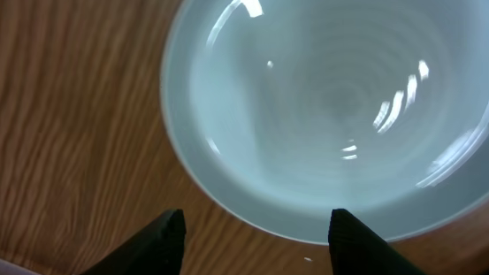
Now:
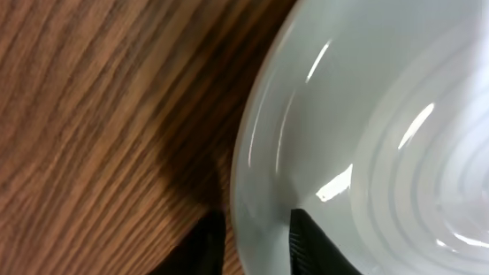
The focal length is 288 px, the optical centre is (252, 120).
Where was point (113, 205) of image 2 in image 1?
[125, 151]
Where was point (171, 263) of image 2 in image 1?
on the gripper
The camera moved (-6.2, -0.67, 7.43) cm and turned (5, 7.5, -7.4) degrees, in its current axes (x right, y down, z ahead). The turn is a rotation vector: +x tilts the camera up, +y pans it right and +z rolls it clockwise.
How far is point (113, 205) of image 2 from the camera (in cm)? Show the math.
In image 1: (125, 151)
Lens distortion: small
Corrected for the turn = (125, 151) rotated by (-5, -7.5, 7.4) degrees = (70, 159)
Shift in y = 159 - 205 = -46 px
Pixels from centre = 159 - 120 = 39 px
Depth = (focal length * move down - pixels from centre * move ahead) / shift = (288 * (-0.67) - 39 * 7.43) / (-46) = (-192.96 - 289.77) / (-46) = -482.73 / (-46) = 10.5 cm
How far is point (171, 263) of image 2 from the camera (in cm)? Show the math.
In image 1: it moves with the camera, so can't triangulate
Estimated depth: about 6.0 cm
